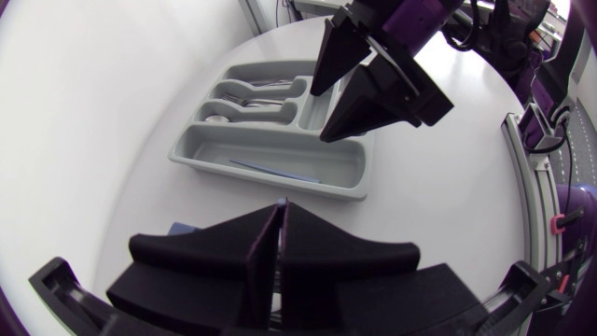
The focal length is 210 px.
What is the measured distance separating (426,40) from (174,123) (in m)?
0.60

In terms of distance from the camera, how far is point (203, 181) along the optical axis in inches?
14.91

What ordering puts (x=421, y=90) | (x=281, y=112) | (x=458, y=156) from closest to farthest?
(x=421, y=90) < (x=458, y=156) < (x=281, y=112)

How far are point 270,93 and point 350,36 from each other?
0.29 meters

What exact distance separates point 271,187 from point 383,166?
0.573ft

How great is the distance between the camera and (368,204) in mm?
268

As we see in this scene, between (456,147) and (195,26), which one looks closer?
(456,147)

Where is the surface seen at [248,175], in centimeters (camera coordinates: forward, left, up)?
(29.2, 5.8, -3.3)

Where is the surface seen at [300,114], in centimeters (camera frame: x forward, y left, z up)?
(33.4, -1.8, 6.0)

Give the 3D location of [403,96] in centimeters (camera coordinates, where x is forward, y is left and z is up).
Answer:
(10.4, -6.4, 3.1)

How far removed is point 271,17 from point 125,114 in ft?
3.26

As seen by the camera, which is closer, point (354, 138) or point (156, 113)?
point (354, 138)

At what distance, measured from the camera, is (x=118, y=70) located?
1.381 ft

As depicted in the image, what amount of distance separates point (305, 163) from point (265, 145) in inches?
3.23

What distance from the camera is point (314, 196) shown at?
0.981 feet

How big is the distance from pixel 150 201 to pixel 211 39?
2.324ft

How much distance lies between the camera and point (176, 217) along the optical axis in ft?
1.15

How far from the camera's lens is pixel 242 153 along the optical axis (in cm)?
38.5

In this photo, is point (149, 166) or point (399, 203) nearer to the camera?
point (399, 203)

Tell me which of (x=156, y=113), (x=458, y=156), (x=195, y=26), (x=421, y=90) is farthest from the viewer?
(x=195, y=26)

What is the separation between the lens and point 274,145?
1.176 ft

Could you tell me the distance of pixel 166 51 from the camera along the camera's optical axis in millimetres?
579

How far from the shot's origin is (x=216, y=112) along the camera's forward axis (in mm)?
444
